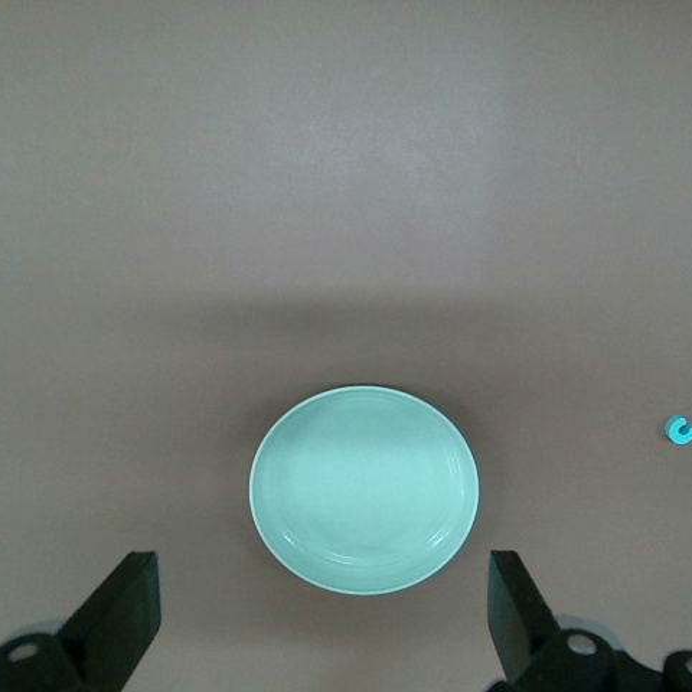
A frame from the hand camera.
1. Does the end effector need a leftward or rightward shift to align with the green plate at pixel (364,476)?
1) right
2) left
1
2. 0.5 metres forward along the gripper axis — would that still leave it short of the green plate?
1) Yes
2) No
2
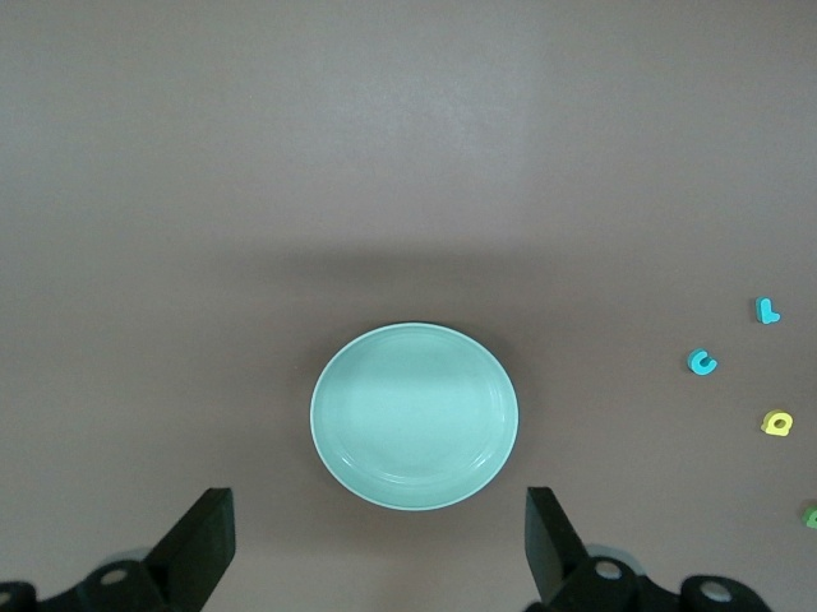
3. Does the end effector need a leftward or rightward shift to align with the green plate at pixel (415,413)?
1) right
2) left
1
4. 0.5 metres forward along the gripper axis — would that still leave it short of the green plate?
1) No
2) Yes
1
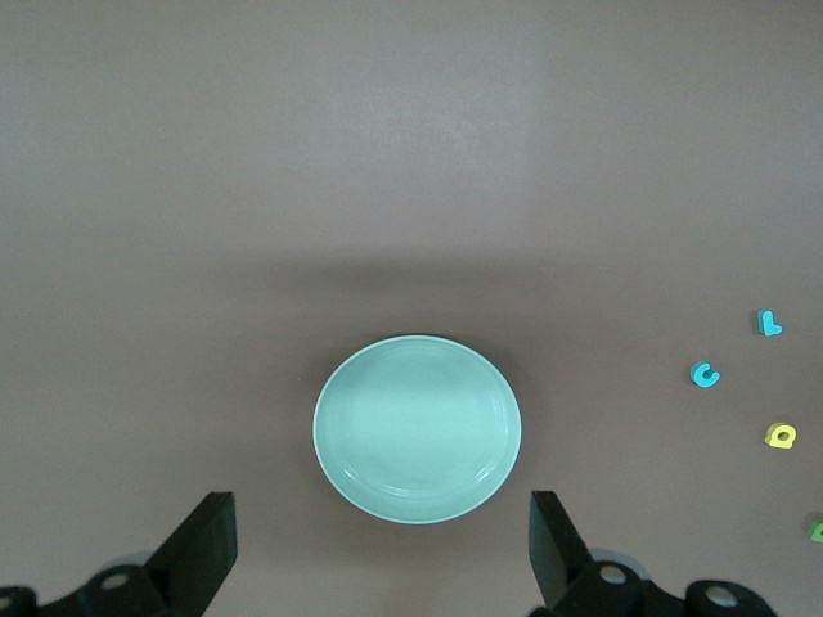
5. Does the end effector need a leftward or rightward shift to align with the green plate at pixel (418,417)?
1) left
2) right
2
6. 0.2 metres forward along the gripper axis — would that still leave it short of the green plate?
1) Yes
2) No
1
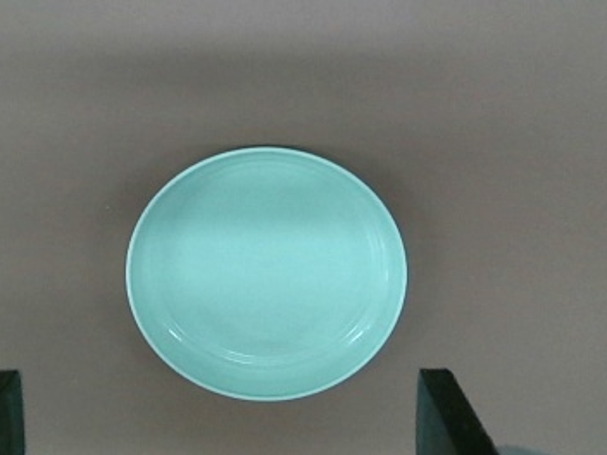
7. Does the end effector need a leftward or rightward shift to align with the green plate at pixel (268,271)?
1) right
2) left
1
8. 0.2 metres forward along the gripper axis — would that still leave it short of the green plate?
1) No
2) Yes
2
